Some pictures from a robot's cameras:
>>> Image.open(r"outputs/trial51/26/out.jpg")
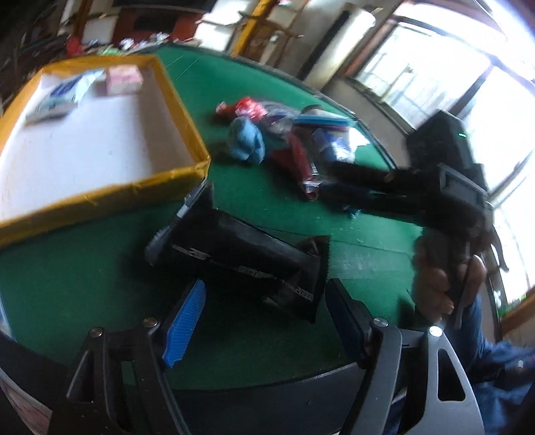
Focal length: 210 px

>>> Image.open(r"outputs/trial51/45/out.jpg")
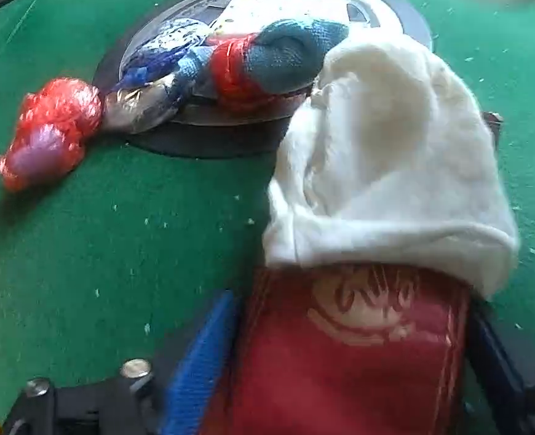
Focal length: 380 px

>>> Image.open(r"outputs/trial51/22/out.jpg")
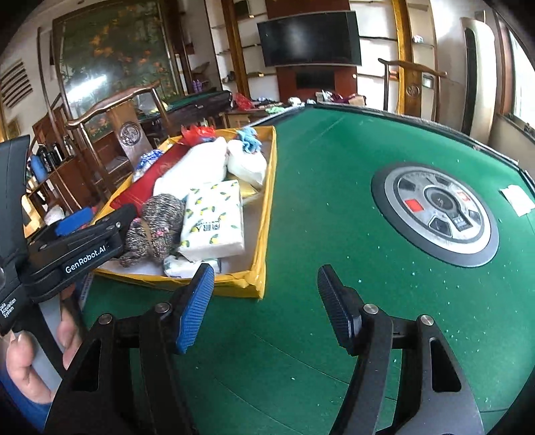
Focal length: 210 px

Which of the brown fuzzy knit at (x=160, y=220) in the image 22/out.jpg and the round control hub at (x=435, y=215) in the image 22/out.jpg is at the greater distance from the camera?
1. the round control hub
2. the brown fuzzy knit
1
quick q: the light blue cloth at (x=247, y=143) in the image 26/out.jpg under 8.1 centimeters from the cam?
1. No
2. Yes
1
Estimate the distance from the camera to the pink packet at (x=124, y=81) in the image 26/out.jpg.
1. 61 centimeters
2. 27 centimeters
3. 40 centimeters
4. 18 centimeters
4
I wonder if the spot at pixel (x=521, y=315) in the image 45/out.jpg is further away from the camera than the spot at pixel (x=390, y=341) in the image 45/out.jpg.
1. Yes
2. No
1
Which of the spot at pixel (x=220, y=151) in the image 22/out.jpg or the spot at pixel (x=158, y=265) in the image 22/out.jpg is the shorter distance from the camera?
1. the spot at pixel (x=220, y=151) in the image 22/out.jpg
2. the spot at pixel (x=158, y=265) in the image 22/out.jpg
2
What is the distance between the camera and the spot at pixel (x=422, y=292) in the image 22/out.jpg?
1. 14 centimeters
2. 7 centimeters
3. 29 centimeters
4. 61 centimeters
1
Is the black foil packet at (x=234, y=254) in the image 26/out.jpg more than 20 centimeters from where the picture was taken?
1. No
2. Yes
1
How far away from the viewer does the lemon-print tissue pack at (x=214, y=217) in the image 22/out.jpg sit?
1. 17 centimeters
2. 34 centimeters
1
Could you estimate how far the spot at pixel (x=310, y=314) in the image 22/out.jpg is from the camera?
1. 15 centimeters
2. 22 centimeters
1
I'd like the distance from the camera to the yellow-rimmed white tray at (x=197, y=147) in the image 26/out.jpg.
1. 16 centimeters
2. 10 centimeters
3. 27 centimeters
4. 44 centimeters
1
